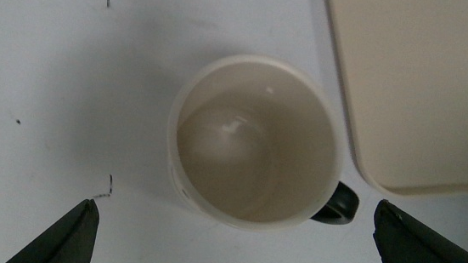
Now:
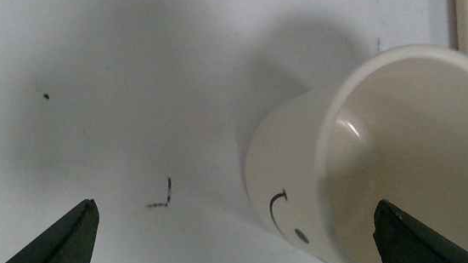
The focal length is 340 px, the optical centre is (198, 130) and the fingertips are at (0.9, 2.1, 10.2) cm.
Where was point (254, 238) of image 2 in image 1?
[180, 217]
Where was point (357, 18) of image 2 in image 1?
[254, 46]
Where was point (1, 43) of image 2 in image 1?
out of view
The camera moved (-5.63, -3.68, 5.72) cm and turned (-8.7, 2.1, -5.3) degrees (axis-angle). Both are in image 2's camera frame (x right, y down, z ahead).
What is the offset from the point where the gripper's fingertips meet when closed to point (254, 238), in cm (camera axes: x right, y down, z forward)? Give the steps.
Match in image 1: (180, 217)
Lens distortion: small
Corrected for the turn = (180, 217) rotated by (8.7, -2.1, 5.3) degrees = (163, 161)
Disparity in x = 163 - 254 = -91 px
Pixels from centre = 163 - 198 = -35 px
Depth = (focal length * move right - pixels from centre * move ahead) / disparity = (340 * (-5.63) - (-35) * 5.72) / (-91) = (-1914.2 - (-200.2)) / (-91) = -1714 / (-91) = 18.8 cm
Right of the camera = (x - centre x) * depth / focal length = (254 - 198) * 18.8 / 340 = 3.1 cm
Down from the camera = (y - centre y) * depth / focal length = (238 - 130) * 18.8 / 340 = 6.0 cm
Offset = (right, down, depth) - fingertips = (3.1, 6.0, 18.8) - (0.9, 2.1, 10.2) = (2.2, 3.9, 8.6) cm
Between the fingers? no
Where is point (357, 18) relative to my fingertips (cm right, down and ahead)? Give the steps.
Match in image 1: (254, 46)
Lens distortion: small
Corrected for the turn = (254, 46) rotated by (8.7, -2.1, 5.3) degrees = (254, -5)
Disparity in x = 254 - 357 = -103 px
Pixels from centre = 254 - 198 = 56 px
Depth = (focal length * move right - pixels from centre * move ahead) / disparity = (340 * (-5.63) - 56 * 5.72) / (-103) = (-1914.2 - 320.32) / (-103) = -2234.52 / (-103) = 21.7 cm
Right of the camera = (x - centre x) * depth / focal length = (357 - 198) * 21.7 / 340 = 10.1 cm
Down from the camera = (y - centre y) * depth / focal length = (18 - 130) * 21.7 / 340 = -7.1 cm
Offset = (right, down, depth) - fingertips = (10.1, -7.1, 21.7) - (0.9, 2.1, 10.2) = (9.2, -9.2, 11.5) cm
Between the fingers? no
